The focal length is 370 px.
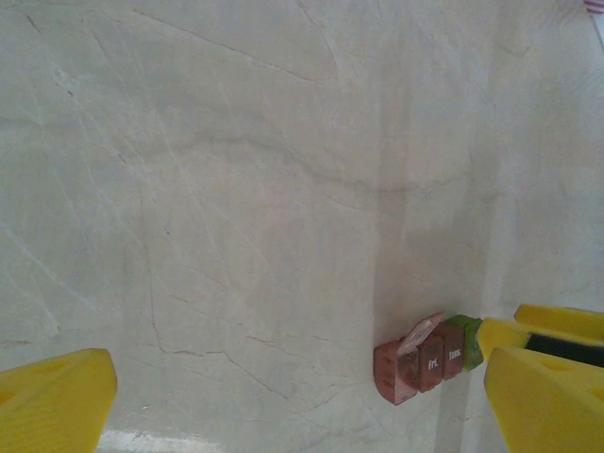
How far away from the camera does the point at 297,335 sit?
0.235 metres

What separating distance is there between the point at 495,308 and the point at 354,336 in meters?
0.196

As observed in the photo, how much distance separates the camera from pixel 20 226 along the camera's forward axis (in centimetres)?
14.9

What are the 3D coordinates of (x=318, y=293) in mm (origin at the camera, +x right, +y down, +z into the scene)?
(14, 42, 240)

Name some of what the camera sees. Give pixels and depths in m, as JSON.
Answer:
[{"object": "containers", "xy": [426, 360], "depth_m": 0.277}]

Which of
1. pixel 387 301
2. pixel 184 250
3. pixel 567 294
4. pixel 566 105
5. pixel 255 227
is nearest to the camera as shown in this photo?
pixel 184 250

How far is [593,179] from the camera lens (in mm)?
482

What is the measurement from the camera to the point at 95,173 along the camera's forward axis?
0.162 metres

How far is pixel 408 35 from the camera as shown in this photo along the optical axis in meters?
0.262

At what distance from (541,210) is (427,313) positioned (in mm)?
210

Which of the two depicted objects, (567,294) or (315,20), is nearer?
(315,20)

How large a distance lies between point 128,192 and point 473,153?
0.281 m

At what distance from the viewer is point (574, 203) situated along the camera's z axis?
457 mm

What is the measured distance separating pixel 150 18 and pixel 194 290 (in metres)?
0.132

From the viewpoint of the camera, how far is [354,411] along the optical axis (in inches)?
10.71

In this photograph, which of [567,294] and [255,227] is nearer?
[255,227]

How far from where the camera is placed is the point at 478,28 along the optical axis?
0.308 m

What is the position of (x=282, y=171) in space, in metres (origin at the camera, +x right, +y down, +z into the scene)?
(-0.008, -0.033, 0.216)
